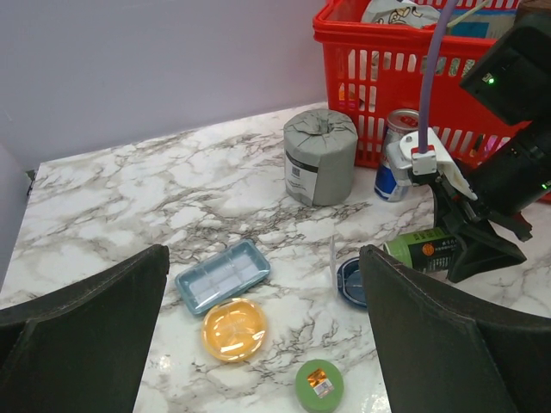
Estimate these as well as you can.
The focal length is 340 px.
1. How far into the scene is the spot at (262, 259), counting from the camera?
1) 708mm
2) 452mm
2
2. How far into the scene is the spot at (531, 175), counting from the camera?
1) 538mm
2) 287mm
2
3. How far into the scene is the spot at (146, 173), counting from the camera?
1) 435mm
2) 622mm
2
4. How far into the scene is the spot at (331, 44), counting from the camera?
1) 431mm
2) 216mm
1
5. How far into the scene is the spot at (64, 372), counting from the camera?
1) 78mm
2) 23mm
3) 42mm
1
